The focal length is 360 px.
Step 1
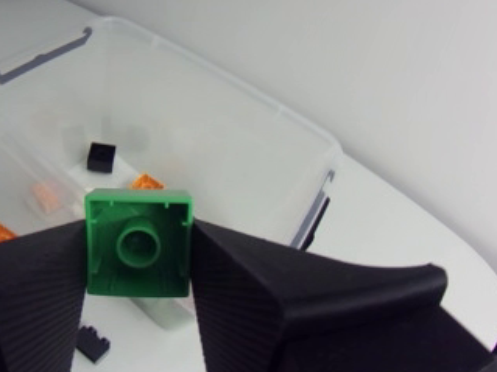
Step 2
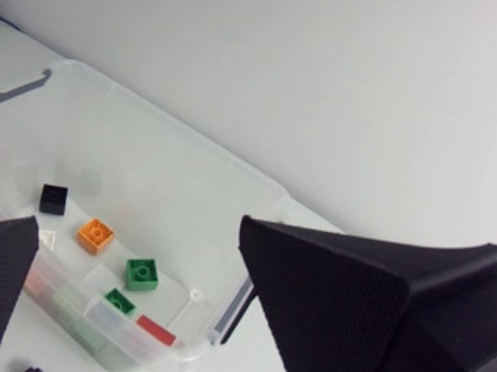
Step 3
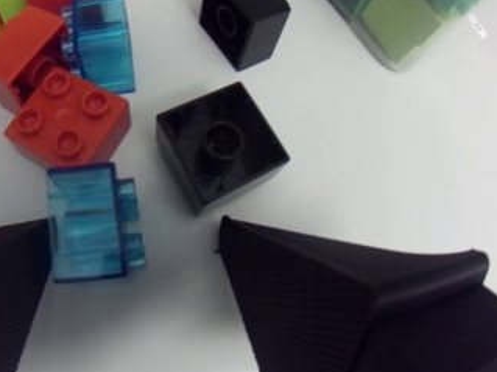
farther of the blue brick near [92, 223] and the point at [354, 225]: the point at [354, 225]
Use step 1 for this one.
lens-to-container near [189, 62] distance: 317 mm
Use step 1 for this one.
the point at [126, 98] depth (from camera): 372 mm
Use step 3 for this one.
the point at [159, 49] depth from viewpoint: 138 mm
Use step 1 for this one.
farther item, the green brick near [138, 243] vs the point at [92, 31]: the point at [92, 31]
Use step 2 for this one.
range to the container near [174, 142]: 326 mm
